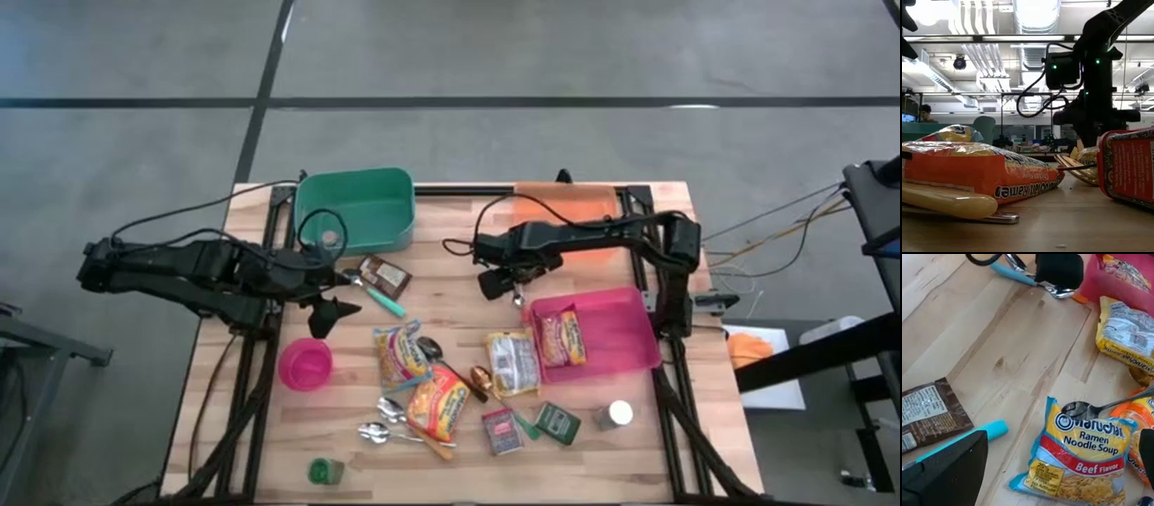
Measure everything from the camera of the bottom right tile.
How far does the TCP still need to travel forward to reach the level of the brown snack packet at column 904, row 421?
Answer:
Roughly 6.1in.
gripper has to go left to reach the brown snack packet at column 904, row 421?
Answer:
Yes.
